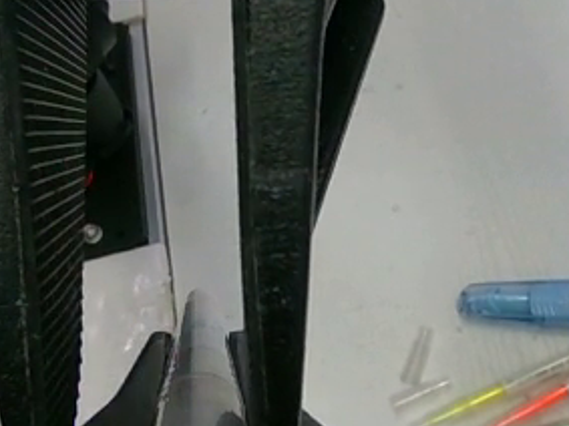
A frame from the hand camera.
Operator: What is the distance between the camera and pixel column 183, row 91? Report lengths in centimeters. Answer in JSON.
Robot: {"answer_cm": 57.6}
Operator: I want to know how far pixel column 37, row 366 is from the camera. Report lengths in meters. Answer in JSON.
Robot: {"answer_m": 0.076}
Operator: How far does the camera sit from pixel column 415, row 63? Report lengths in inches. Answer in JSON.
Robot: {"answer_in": 21.5}
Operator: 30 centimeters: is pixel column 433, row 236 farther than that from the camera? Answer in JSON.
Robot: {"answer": true}
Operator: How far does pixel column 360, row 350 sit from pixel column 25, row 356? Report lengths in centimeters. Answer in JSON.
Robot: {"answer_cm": 39.3}
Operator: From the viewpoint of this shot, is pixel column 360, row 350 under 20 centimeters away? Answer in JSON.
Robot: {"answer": false}
